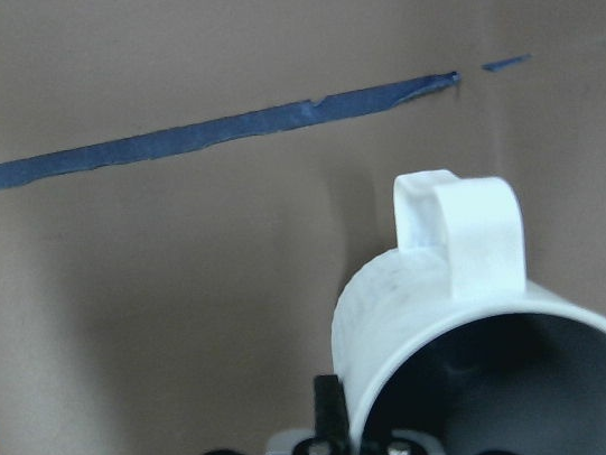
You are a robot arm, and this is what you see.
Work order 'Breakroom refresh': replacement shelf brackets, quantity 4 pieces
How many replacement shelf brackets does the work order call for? The work order calls for 4 pieces.
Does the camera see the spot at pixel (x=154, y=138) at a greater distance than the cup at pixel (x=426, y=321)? Yes
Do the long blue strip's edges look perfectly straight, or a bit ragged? The edges of the long blue strip look a bit ragged and uneven.
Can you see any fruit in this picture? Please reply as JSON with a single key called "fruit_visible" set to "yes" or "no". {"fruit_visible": "no"}
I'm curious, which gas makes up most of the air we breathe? Nitrogen
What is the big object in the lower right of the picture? It is a white mug with a dark inside.
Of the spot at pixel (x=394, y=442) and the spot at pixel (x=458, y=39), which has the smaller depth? spot at pixel (x=394, y=442)
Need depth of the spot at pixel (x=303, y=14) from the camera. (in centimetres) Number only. 20.9
